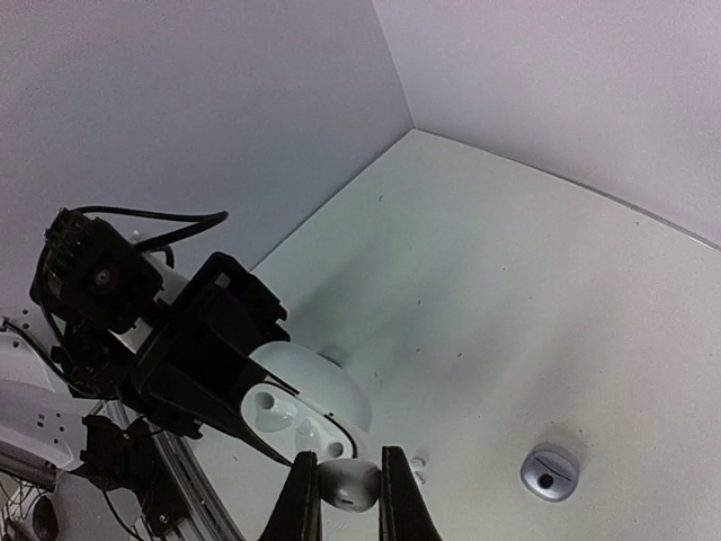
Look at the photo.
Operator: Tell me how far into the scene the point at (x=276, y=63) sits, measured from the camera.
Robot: From the viewpoint of this photo, the point at (x=276, y=63) is 540 millimeters away.
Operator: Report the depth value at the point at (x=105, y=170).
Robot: The camera is separated from the point at (x=105, y=170) by 446 millimeters.
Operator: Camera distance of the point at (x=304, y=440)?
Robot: The distance between the lens and the point at (x=304, y=440) is 125 millimeters.
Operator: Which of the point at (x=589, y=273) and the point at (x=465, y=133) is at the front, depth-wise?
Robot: Of the point at (x=465, y=133) and the point at (x=589, y=273), the one nearer the lens is the point at (x=589, y=273).
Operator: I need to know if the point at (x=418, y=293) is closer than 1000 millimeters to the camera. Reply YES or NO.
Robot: YES
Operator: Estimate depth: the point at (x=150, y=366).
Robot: The image puts the point at (x=150, y=366) at a depth of 173 millimeters.
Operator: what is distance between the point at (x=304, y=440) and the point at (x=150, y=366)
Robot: The point at (x=150, y=366) lies at a distance from the point at (x=304, y=440) of about 98 millimeters.
